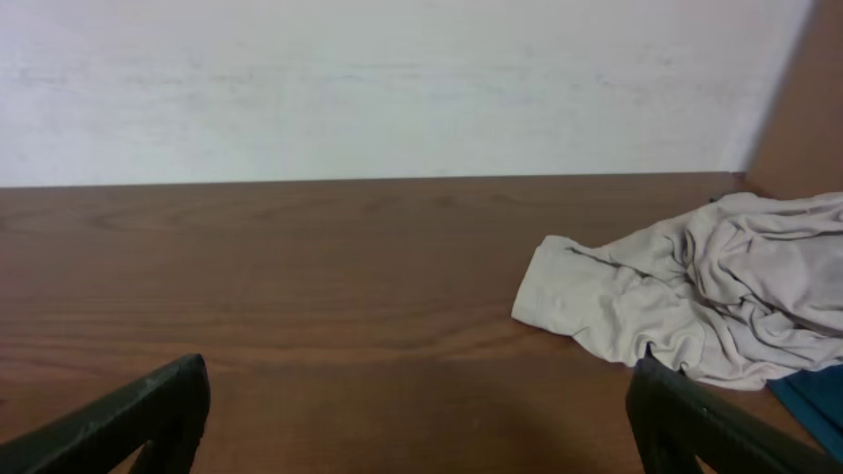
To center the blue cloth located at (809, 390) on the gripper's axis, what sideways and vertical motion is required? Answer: 27.6 centimeters right / 15.3 centimeters down
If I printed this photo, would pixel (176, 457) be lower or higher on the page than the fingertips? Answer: lower
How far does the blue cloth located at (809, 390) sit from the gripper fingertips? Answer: approximately 35.3 centimeters
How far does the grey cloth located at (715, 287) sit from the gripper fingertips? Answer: approximately 33.9 centimeters
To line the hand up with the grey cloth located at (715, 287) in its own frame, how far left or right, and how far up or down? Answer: 23.5 centimeters right / 10.6 centimeters down
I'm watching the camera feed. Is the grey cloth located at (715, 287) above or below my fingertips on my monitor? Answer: above
